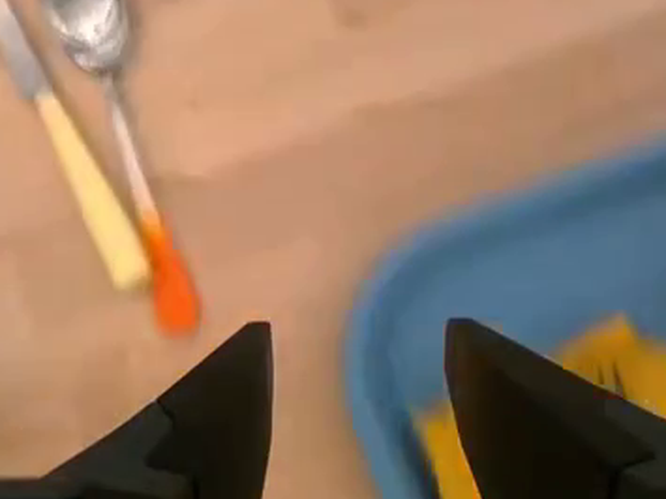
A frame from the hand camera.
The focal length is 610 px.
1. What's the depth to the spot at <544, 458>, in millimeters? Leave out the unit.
73
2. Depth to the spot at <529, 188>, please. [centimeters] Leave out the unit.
26.6
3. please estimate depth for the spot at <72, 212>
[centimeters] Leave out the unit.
29.1
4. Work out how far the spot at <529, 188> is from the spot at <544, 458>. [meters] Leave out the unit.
0.208
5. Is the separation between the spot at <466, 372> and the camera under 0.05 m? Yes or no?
No
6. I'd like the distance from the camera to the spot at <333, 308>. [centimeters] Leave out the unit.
27.9
